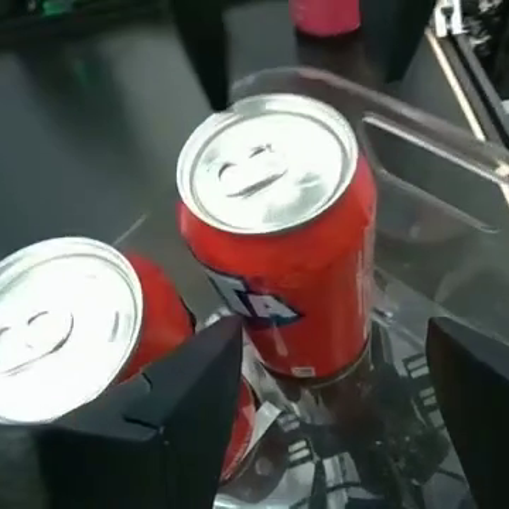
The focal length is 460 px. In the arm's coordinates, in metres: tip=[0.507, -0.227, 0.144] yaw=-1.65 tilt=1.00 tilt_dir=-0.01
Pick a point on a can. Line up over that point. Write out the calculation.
Can: at (277, 190)
Spot straight below the gripper: (346, 463)
Offset right in the image ≈ -0.012 m
Offset up in the image ≈ 0.037 m
Image right, in the arm's axes = (cos(yaw), sin(yaw)) = (cos(-1.65), sin(-1.65)) = (-0.079, -0.997)
Image up, in the arm's axes = (-sin(yaw), cos(yaw)) = (0.997, -0.079)
Move = offset right · image right + offset up · image up = -0.012 · (-0.079, -0.997) + 0.037 · (0.997, -0.079) = (0.038, 0.009) m
Target = tip + move = (0.507, -0.227) + (0.038, 0.009) = (0.545, -0.218) m
Length of the move = √(0.038² + 0.009²) = 0.039 m
Lined up before moving (within 0.02 m)? 0.039 ≥ 0.02, so no
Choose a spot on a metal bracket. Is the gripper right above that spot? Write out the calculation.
Metal bracket: at (447, 30)
Spot straight below the gripper: (346, 463)
Offset right in the image ≈ 0.100 m
Offset up in the image ≈ 0.299 m
Image right, in the arm's axes = (cos(yaw), sin(yaw)) = (cos(-1.65), sin(-1.65)) = (-0.079, -0.997)
Image up, in the arm's axes = (-sin(yaw), cos(yaw)) = (0.997, -0.079)
Move = offset right · image right + offset up · image up = 0.100 · (-0.079, -0.997) + 0.299 · (0.997, -0.079) = (0.290, -0.123) m
Target = tip + move = (0.507, -0.227) + (0.290, -0.123) = (0.797, -0.350) m
Length of the move = √(0.290² + (-0.123)²) = 0.315 m
Lined up (within 0.02 m)? 0.315 ≥ 0.02, so no
